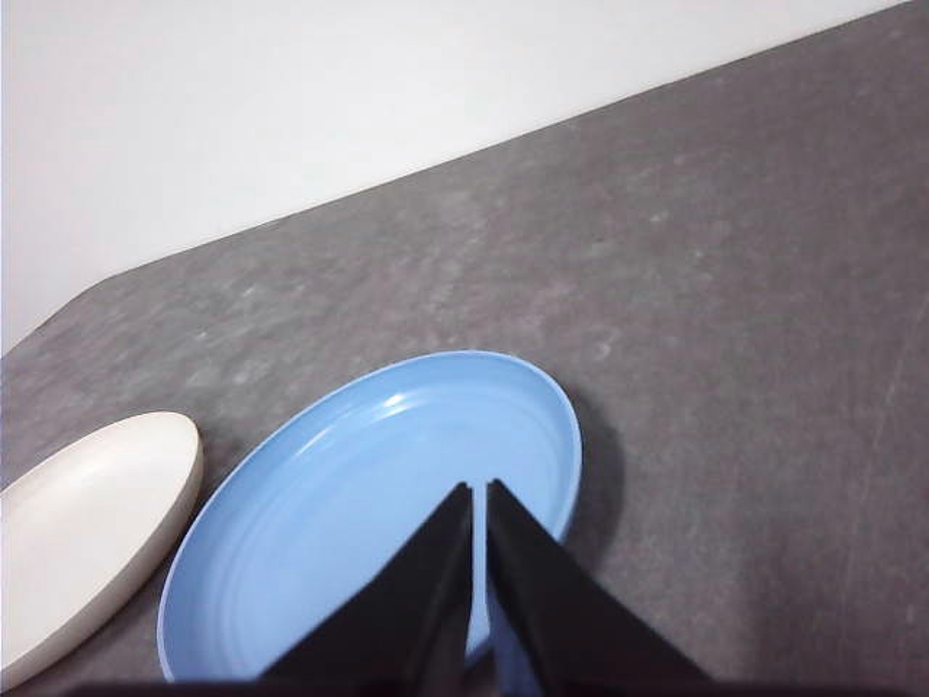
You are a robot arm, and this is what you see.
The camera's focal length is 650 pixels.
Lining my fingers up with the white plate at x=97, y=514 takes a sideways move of 23.9 cm to the left.
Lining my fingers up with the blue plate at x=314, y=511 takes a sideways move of 8.2 cm to the left.
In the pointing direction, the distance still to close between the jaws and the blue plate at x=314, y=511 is 17.2 cm.
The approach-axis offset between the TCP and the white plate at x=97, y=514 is 24.5 cm.
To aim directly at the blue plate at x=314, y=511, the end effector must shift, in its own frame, down.
